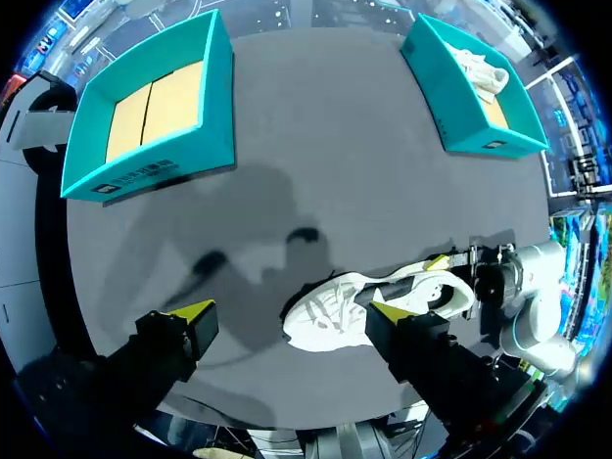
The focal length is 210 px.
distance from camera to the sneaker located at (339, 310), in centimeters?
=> 26.3 centimeters
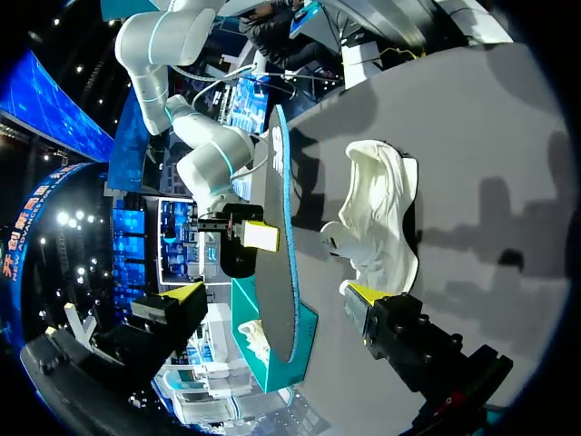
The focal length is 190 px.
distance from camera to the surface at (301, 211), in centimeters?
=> 57.3 centimeters
